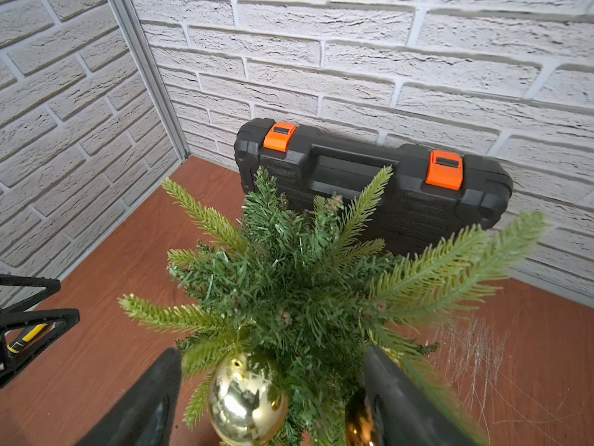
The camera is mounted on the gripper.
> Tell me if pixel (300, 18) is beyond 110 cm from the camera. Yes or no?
No.
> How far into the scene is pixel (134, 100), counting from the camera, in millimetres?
Approx. 647 mm.
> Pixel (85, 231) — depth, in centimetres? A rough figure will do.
Approx. 63 cm.
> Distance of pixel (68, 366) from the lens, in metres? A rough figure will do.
Approx. 0.44 m.
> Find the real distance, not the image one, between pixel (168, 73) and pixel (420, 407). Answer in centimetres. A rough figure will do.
Approx. 84 cm.
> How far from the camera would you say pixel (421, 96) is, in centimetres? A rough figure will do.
Approx. 44 cm.
